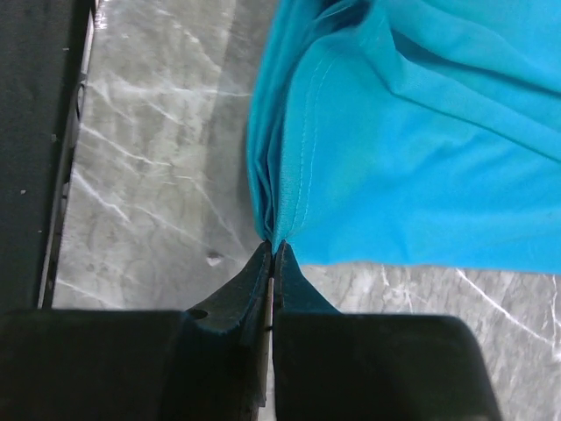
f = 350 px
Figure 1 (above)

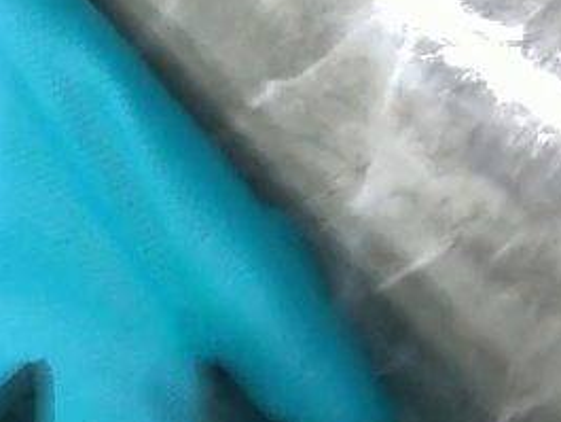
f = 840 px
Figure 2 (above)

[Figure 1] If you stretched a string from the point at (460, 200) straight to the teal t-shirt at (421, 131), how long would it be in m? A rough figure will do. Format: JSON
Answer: {"estimate_m": 0.06}
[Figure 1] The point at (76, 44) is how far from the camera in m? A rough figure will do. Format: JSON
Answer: {"estimate_m": 0.14}
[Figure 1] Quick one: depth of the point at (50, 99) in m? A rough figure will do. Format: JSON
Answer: {"estimate_m": 0.14}
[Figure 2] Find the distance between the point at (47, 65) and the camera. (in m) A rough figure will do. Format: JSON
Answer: {"estimate_m": 0.15}
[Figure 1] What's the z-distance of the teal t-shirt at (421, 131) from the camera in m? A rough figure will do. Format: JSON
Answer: {"estimate_m": 0.20}
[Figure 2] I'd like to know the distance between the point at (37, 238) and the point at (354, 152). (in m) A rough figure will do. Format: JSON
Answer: {"estimate_m": 0.08}
